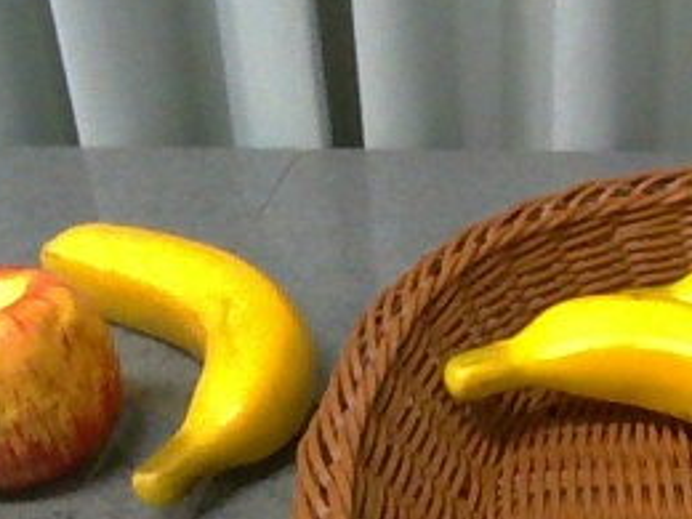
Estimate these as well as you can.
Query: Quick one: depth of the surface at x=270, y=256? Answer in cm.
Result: It's about 52.8 centimeters away.
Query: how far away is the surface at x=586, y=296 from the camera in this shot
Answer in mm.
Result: 400 millimeters, roughly.
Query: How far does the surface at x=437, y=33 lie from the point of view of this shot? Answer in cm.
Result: The depth is 64.0 centimeters.
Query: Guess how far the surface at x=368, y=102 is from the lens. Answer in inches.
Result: Estimated at 25.6 inches.
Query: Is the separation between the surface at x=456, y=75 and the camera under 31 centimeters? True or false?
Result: False.
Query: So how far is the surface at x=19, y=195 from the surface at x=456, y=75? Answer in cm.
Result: I get 26.0 centimeters.
